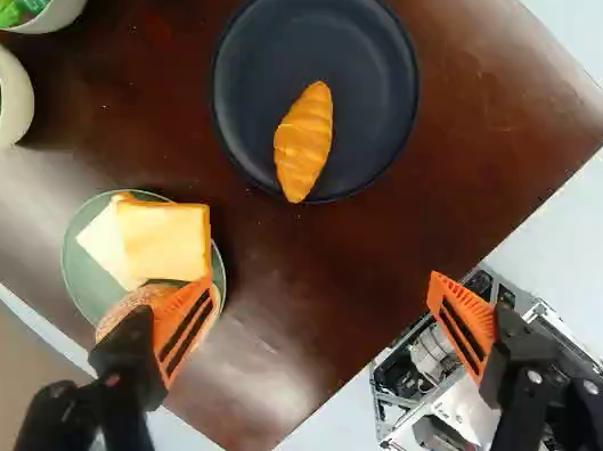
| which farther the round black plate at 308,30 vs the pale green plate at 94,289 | the pale green plate |
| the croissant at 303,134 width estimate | 2.6 in |
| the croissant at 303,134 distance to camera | 12.2 in |
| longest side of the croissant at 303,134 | 5.0 in |
